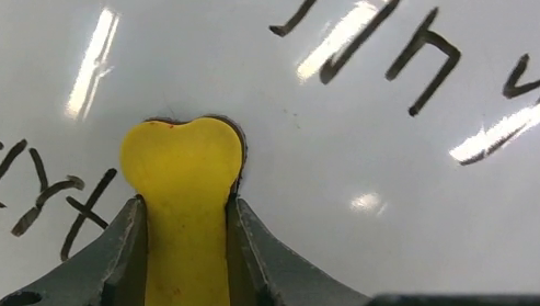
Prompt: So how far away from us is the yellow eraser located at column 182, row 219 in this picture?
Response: 13.9 centimeters

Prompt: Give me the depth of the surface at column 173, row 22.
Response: 14.5 centimeters

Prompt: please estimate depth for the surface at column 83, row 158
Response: 15.3 centimeters

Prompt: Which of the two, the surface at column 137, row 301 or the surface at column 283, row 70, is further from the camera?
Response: The surface at column 283, row 70

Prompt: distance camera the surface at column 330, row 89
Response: 15.2 centimeters

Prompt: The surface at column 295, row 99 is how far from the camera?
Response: 15.2 centimeters

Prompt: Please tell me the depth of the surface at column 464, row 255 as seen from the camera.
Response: 16.9 centimeters

